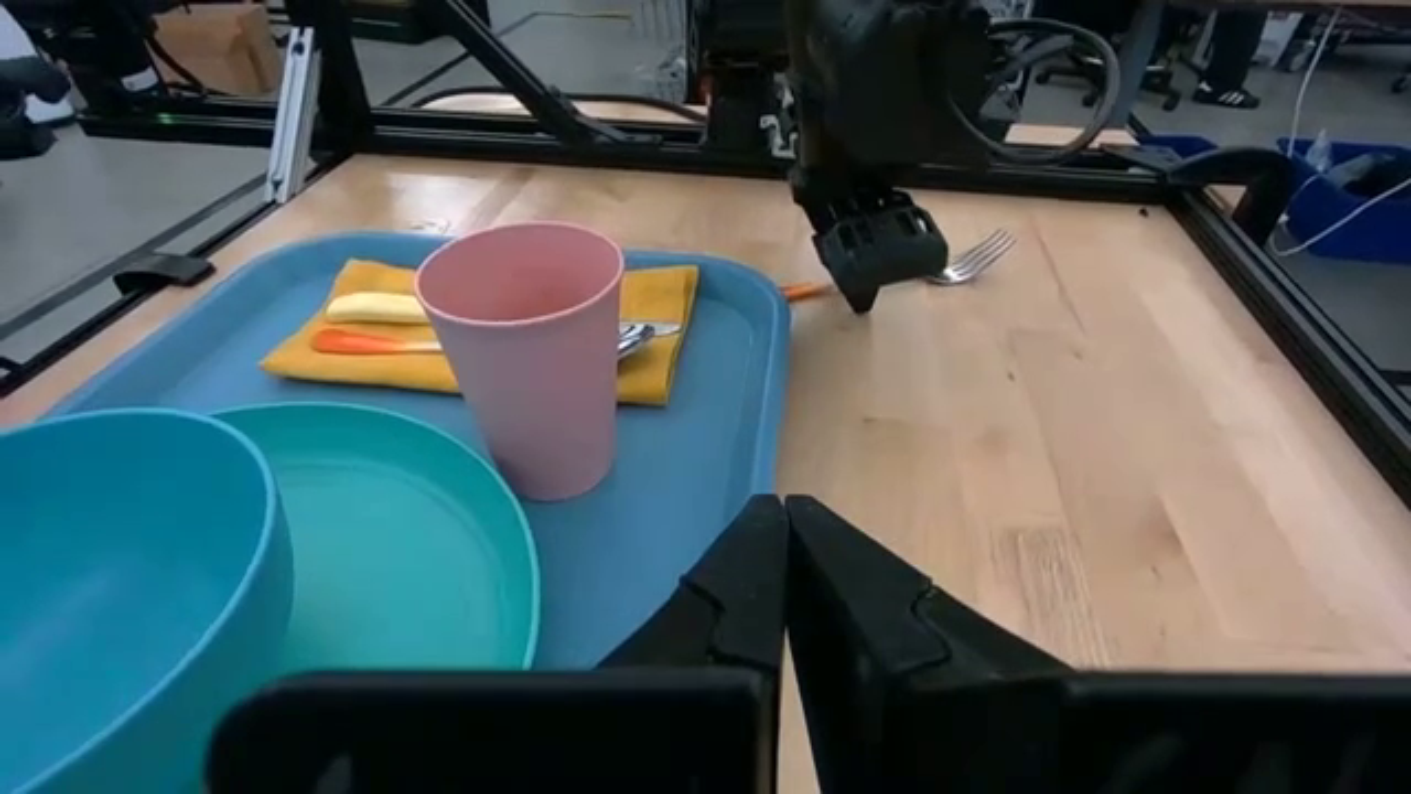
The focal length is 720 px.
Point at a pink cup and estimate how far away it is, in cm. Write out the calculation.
Pixel: (516, 283)
Edges: (450, 361), (616, 361)
Apparent size = 616 − 450 = 166 px
Actual size ≈ 6.5 cm
Distance from the camera = focal length × actual size / apparent size = 720 × 6.5 / 166 = 28.2 cm
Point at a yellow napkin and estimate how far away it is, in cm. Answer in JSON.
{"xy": [658, 290], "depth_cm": 44.7}
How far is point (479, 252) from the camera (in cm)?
30.0
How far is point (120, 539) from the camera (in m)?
0.270
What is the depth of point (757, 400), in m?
0.366
